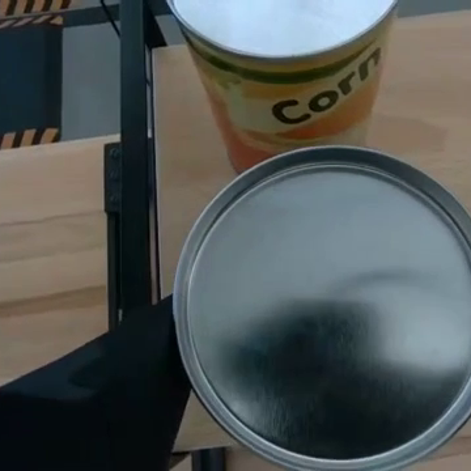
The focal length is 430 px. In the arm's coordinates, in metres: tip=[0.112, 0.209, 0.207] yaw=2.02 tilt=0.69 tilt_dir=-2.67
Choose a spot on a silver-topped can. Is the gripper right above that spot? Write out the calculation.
Silver-topped can: pixel (336, 304)
Where the gripper would land: (336, 313)
Error right in the image ≈ -0.001 m
Error up in the image ≈ -0.003 m
Image right, in the arm's axes = (cos(yaw), sin(yaw)) = (cos(2.02), sin(2.02)) = (-0.434, 0.901)
Image up, in the arm's axes = (-sin(yaw), cos(yaw)) = (-0.901, -0.434)
Move = error right × image right + error up × image up = -0.001 × (-0.434, 0.901) + (-0.003) × (-0.901, -0.434) = (0.003, 0.000) m
Goal = tip + move = (0.112, 0.209) + (0.003, 0.000) = (0.115, 0.209) m
Length of the move = √(0.003² + 0.000²) = 0.003 m
Lined up (within 0.02 m)? 0.003 < 0.02, so yes
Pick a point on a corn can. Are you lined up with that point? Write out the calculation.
Corn can: pixel (283, 66)
Where the gripper would land: (336, 313)
Error right in the image ≈ -0.012 m
Error up in the image ≈ 0.056 m
Image right, in the arm's axes = (cos(yaw), sin(yaw)) = (cos(2.02), sin(2.02)) = (-0.434, 0.901)
Image up, in the arm's axes = (-sin(yaw), cos(yaw)) = (-0.901, -0.434)
Move = error right × image right + error up × image up = -0.012 × (-0.434, 0.901) + 0.056 × (-0.901, -0.434) = (-0.045, -0.035) m
Goal = tip + move = (0.112, 0.209) + (-0.045, -0.035) = (0.067, 0.174) m
Length of the move = √((-0.045)² + (-0.035)²) = 0.057 m
Lined up (within 0.02 m)? 0.057 ≥ 0.02, so no
